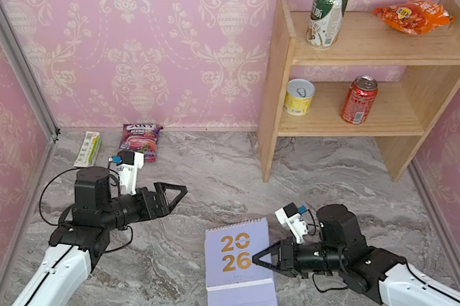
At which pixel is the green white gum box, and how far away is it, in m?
(86, 156), 1.104 m
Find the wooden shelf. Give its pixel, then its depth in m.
(327, 120), 0.956 m
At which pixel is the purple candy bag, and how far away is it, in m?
(147, 144), 1.147 m
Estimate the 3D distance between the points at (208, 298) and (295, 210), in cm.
26.6
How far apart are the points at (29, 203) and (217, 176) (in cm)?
57.6
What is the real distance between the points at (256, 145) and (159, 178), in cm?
33.4
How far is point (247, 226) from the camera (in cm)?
82.8
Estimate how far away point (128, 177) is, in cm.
73.5
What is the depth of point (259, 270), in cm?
75.8
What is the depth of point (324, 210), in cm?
68.3
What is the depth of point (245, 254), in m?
0.790
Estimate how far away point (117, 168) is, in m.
0.741
